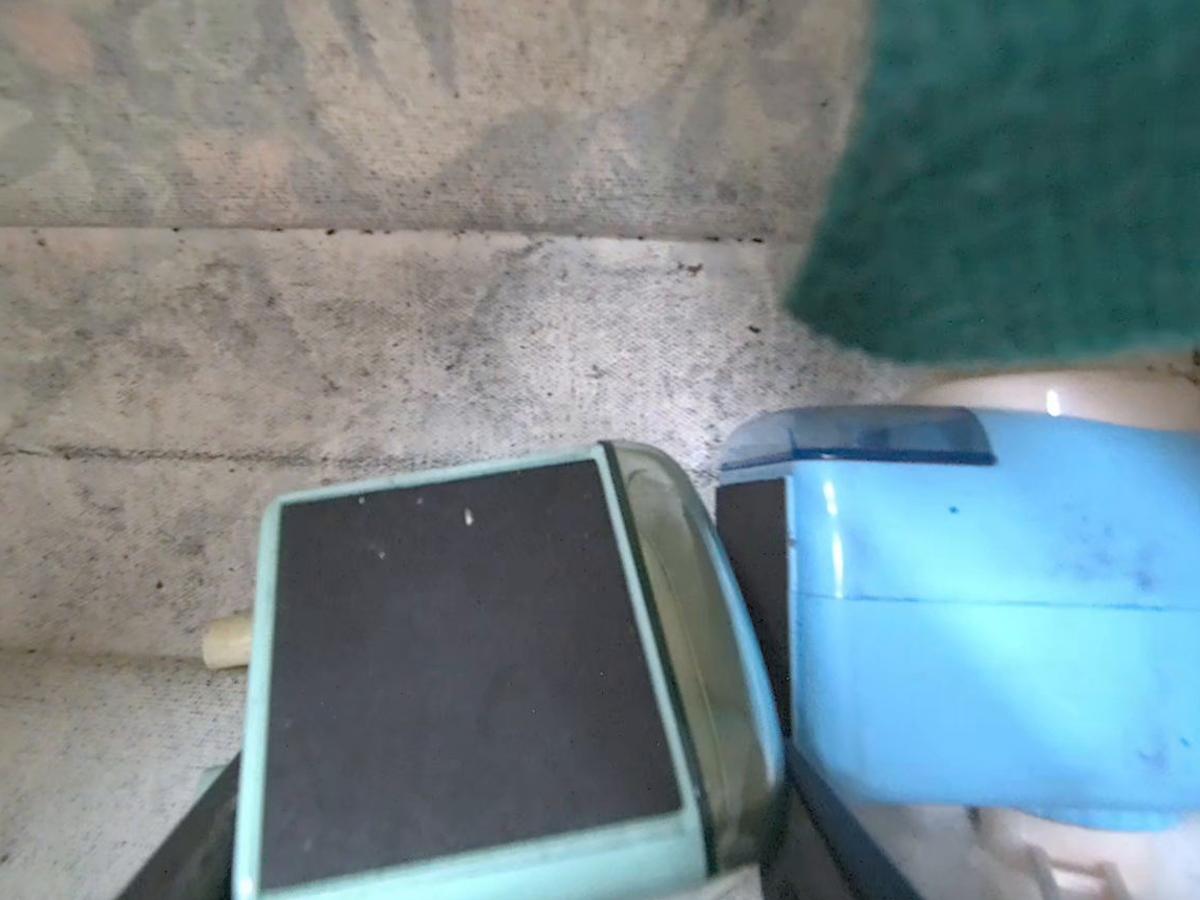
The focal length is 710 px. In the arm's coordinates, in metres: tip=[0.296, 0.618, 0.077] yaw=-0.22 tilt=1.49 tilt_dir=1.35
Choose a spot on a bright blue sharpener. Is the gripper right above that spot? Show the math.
Bright blue sharpener: pixel (1020, 529)
Going straight down, the gripper lands at: (531, 807)
Offset right in the image ≈ 0.071 m
Offset up in the image ≈ 0.025 m
Image right, in the arm's axes = (cos(yaw), sin(yaw)) = (cos(-0.22), sin(-0.22)) = (0.976, -0.218)
Image up, in the arm's axes = (-sin(yaw), cos(yaw)) = (0.218, 0.976)
Move = offset right × image right + offset up × image up = 0.071 × (0.976, -0.218) + 0.025 × (0.218, 0.976) = (0.075, 0.009) m
Goal = tip + move = (0.296, 0.618) + (0.075, 0.009) = (0.371, 0.627) m
Distance to move = √(0.075² + 0.009²) = 0.076 m
Lined up (within 0.02 m)? 0.076 ≥ 0.02, so no
